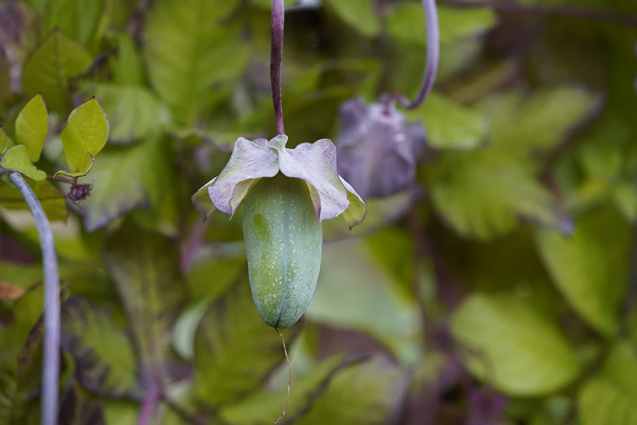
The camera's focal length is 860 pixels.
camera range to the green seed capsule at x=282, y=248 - 28 centimeters
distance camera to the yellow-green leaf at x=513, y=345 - 46 centimeters
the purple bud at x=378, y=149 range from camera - 37 centimeters
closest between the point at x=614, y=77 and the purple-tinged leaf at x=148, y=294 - The purple-tinged leaf at x=148, y=294
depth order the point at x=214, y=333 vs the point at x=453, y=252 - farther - The point at x=453, y=252
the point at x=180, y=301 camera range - 39 centimeters
